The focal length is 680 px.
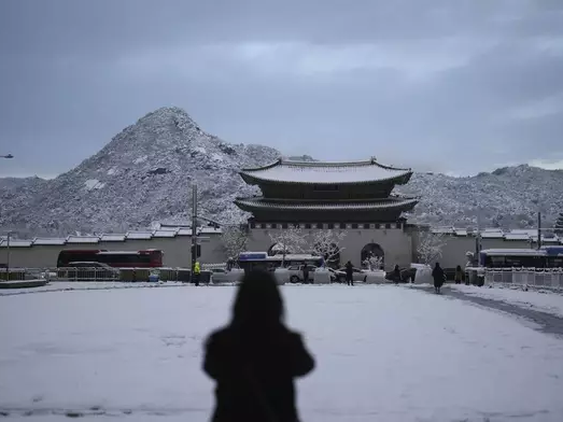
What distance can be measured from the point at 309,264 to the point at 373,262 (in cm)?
1076

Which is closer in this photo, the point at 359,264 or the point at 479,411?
the point at 479,411

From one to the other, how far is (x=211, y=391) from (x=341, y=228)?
49.3 metres

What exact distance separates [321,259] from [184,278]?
10.2 meters

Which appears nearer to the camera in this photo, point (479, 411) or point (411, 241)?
point (479, 411)

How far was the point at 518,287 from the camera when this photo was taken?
3207 cm

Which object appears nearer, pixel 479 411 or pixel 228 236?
pixel 479 411

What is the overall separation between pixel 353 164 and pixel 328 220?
25.8ft

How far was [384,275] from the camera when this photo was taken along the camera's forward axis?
144ft

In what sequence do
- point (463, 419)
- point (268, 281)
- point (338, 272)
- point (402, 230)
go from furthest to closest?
point (402, 230), point (338, 272), point (463, 419), point (268, 281)

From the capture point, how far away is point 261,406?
2.89m

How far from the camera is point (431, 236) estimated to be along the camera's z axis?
187ft

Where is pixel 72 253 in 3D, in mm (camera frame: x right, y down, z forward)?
(-16025, 3267, 52739)

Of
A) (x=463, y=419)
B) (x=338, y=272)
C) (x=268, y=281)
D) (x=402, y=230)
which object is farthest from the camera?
(x=402, y=230)

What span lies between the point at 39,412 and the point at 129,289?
26664 mm

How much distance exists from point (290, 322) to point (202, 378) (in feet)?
22.1

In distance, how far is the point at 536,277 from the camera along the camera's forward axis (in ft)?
98.4

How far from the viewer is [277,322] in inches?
119

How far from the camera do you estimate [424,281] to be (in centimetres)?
4091

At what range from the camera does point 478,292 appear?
29885 millimetres

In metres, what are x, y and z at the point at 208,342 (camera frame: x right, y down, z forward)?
(-0.33, 0.59, 3.08)

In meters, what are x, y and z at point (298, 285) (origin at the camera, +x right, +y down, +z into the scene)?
(0.93, 4.03, 36.58)

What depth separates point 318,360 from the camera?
941 cm
